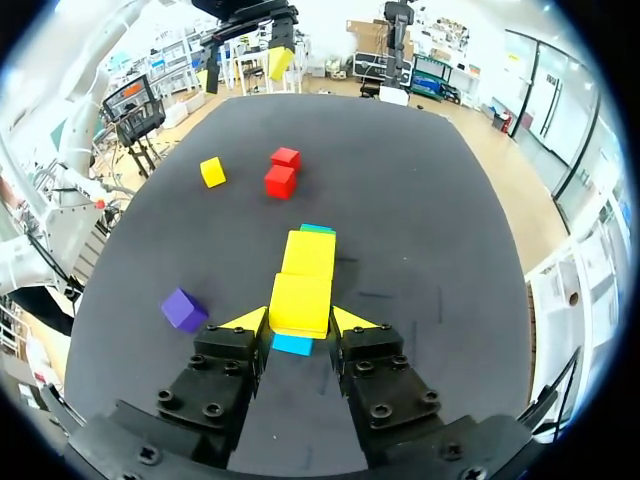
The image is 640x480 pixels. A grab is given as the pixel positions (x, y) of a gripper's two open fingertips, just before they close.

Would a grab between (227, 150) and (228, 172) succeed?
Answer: No

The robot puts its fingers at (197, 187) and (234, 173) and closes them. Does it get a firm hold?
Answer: Yes

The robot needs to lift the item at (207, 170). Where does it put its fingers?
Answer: [[199, 182], [230, 170]]

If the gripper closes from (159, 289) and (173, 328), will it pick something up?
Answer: No

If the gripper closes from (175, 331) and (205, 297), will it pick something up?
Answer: Yes

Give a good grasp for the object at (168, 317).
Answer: [[174, 331], [204, 295]]

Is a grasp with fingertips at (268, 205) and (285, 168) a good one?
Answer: No

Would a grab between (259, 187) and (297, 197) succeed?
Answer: Yes

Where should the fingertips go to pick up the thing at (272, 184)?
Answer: [[258, 197], [302, 175]]

